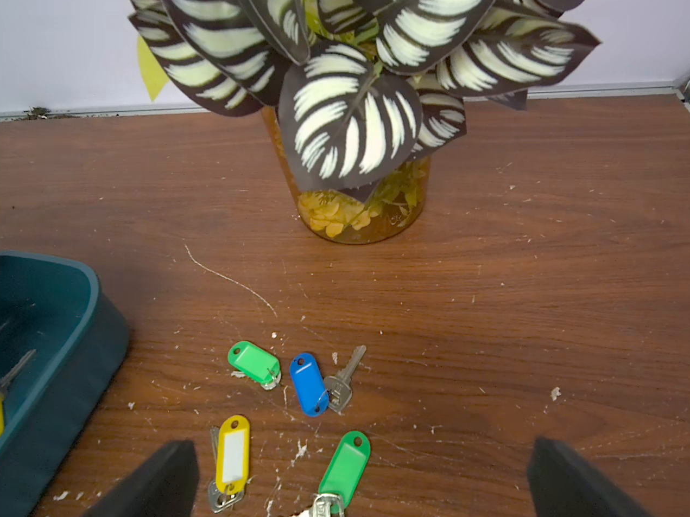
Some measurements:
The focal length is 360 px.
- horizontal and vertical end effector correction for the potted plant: 0.004 m to the left, then 0.099 m up
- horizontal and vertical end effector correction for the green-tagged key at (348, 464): 0.003 m to the left, then 0.147 m down
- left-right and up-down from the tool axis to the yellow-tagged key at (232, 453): 0.087 m to the left, then 0.151 m down
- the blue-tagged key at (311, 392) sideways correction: 0.031 m to the left
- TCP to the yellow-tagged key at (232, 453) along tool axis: 0.114 m
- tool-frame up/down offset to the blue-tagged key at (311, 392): 0.129 m down
